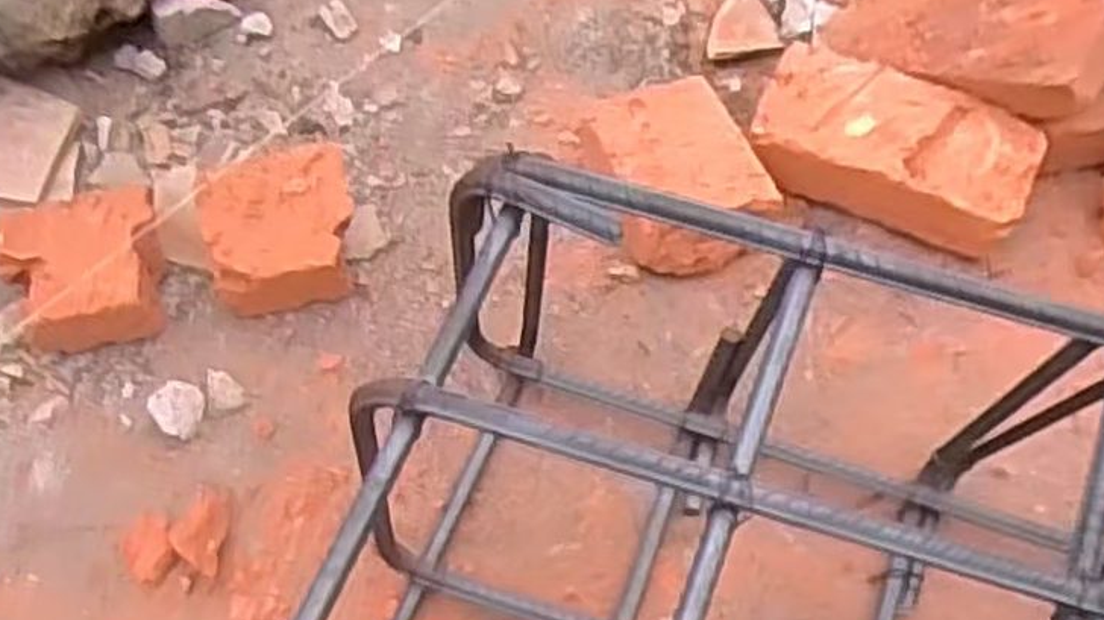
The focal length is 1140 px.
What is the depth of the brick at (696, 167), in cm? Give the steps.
Edge pixels: (642, 87), (722, 268)
Actual span: about 11.6 cm
Apparent span = sqrt((722 - 642)^2 + (268 - 87)^2) = 198 px
Distance = focal length * actual span / apparent span = 1140 * 11.6 / 198 = 66.8 cm
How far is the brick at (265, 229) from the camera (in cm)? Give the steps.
Edge pixels: (275, 149), (275, 313)
Actual span: about 9.3 cm
Apparent span = 313 - 149 = 164 px
Distance = focal length * actual span / apparent span = 1140 * 9.3 / 164 = 64.6 cm
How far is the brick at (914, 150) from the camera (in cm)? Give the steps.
Edge pixels: (758, 98), (1031, 199)
Actual span: about 17.3 cm
Apparent span = sqrt((1031 - 758)^2 + (199 - 98)^2) = 291 px
Distance = focal length * actual span / apparent span = 1140 * 17.3 / 291 = 67.8 cm
